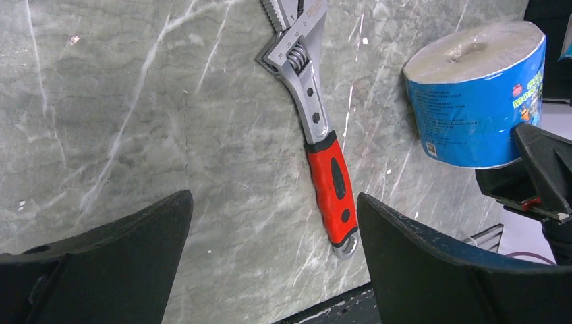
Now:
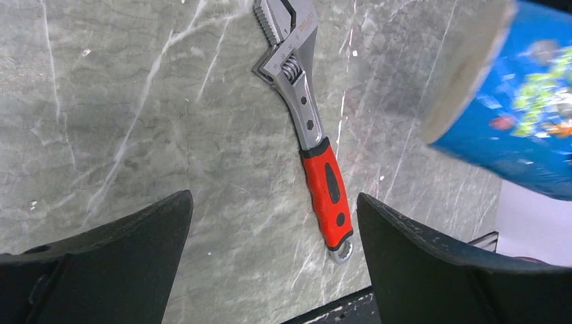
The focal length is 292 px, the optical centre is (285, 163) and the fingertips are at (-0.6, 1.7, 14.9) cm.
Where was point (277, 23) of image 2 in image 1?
[283, 8]
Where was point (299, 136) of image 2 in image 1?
[305, 130]
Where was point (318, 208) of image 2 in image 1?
[322, 204]
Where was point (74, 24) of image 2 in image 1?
[60, 8]
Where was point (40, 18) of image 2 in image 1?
[21, 1]
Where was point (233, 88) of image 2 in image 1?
[235, 79]
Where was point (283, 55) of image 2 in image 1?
[289, 43]
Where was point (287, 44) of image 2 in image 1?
[293, 31]
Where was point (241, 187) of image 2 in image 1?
[243, 183]
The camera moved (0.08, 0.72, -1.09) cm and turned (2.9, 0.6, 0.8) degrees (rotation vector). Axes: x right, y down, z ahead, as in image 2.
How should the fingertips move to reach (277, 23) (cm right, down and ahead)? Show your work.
Same point in image 1: (283, 8)
Lens distortion: small
Corrected for the turn = (283, 8) rotated by (-2.9, -0.6, -0.8) degrees = (278, 27)
Parallax in y = 27 − 23 = 4 px, too small to triangulate
Estimated depth ≈ 19.9 cm
Right of the camera = (x − centre x) × depth ÷ focal length = (277 − 285) × 19.9 ÷ 292 = -0.5 cm
Down from the camera = (y − centre y) × depth ÷ focal length = (23 − 163) × 19.9 ÷ 292 = -9.5 cm
Offset = (right, down, depth) − fingertips = (-0.5, -9.5, 19.9) − (-0.6, 1.7, 14.9) = (0.1, -11.2, 5.0) cm
If I closed now, would that point be between the fingertips? no
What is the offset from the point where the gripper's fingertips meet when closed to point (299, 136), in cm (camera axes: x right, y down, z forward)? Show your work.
Same point in image 1: (305, 130)
Lens distortion: small
Corrected for the turn = (305, 130) rotated by (-2.9, -0.6, -0.8) degrees = (301, 145)
Parallax in y = 145 − 136 = 9 px, too small to triangulate
Estimated depth ≈ 23.6 cm
Right of the camera = (x − centre x) × depth ÷ focal length = (299 − 285) × 23.6 ÷ 292 = 1.1 cm
Down from the camera = (y − centre y) × depth ÷ focal length = (136 − 163) × 23.6 ÷ 292 = -2.2 cm
Offset = (right, down, depth) − fingertips = (1.1, -2.2, 23.6) − (-0.6, 1.7, 14.9) = (1.7, -3.9, 8.7) cm
If I closed now, would that point be between the fingertips? no
